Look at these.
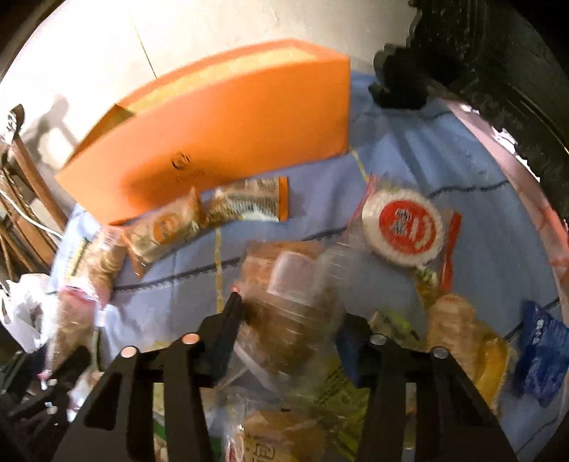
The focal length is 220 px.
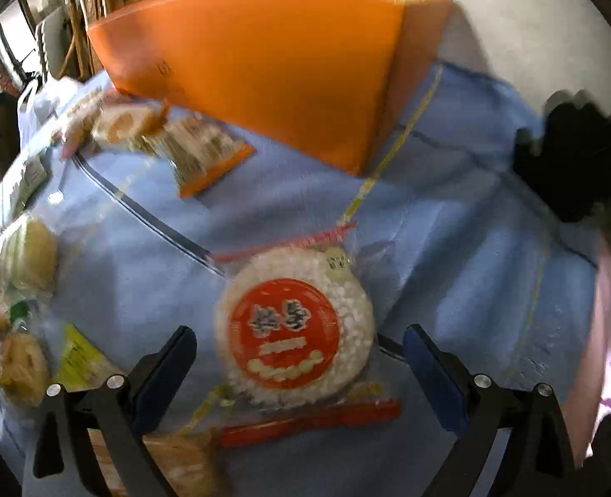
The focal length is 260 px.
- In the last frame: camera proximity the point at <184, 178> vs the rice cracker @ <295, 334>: the rice cracker @ <295, 334>
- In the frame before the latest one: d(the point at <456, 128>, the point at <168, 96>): 483 mm
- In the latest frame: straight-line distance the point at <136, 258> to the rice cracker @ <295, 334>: 106 mm
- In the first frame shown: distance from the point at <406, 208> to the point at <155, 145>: 227 mm
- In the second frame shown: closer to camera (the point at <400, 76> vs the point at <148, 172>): the point at <400, 76>
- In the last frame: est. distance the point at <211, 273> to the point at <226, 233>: 24 mm
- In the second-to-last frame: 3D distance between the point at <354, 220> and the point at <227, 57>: 328 mm
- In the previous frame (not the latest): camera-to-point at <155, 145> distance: 164 mm
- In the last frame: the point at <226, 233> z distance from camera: 136 mm
